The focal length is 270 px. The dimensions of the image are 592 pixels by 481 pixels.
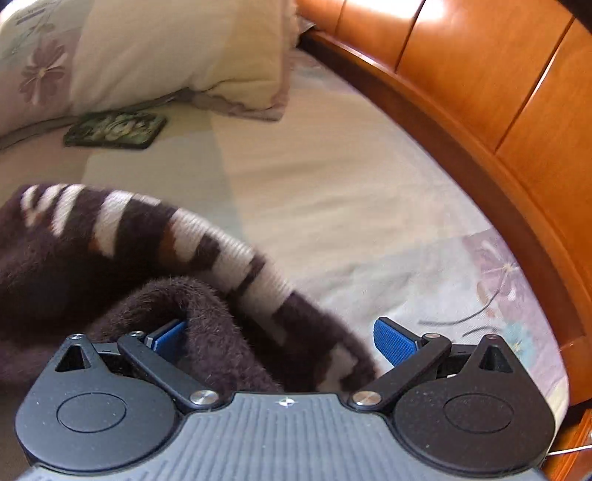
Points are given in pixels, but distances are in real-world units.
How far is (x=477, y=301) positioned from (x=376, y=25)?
0.549 m

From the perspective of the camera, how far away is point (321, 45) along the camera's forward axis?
54.9 cm

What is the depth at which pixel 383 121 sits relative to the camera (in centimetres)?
41.0

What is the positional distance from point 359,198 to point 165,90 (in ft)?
1.001

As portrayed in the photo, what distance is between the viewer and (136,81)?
28.6 centimetres

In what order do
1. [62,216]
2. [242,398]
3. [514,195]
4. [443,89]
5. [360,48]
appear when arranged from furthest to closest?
[360,48] → [443,89] → [514,195] → [62,216] → [242,398]

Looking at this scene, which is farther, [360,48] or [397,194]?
[360,48]

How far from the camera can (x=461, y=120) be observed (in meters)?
0.316

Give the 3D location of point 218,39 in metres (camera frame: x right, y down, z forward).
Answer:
(-0.094, -0.291, 0.280)

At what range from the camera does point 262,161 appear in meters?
0.294

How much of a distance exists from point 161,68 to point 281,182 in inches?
9.62

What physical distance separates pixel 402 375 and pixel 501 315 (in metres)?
0.244

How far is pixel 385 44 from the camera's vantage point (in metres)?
0.399

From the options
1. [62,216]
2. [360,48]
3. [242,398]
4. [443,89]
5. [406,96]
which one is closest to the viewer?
[242,398]

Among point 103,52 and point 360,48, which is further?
point 360,48

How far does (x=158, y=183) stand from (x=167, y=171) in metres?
0.020

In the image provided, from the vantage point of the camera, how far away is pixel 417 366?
0.069m

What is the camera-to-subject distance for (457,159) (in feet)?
1.114

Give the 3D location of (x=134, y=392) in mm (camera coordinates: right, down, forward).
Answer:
(-37, 34, 53)

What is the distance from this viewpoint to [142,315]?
4.15 inches

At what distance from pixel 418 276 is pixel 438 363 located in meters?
0.172

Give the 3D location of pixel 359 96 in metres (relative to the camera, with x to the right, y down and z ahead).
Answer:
(0.141, -0.307, 0.459)

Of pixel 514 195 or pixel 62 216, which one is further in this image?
pixel 514 195
